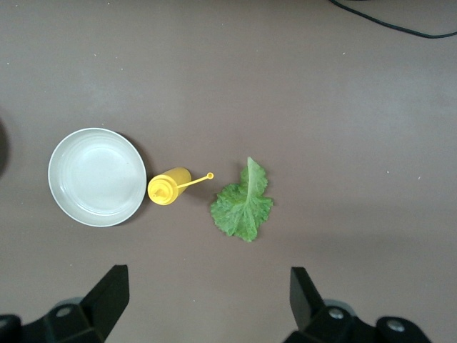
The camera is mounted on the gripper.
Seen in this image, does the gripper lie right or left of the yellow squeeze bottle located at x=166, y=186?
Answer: right
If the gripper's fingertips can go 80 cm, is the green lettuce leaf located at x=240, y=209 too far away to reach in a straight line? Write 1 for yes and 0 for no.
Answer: 0
